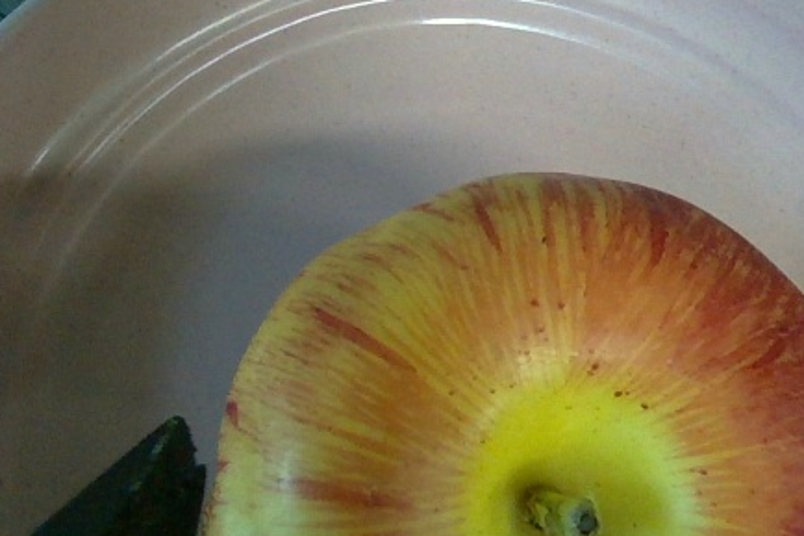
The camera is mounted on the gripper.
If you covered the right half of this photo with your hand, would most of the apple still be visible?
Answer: no
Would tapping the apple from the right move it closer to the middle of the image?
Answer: yes
